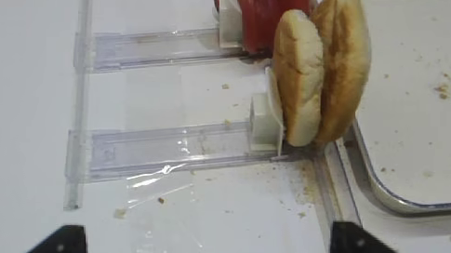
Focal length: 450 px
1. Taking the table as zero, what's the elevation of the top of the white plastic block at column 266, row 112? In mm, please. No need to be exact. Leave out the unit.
48
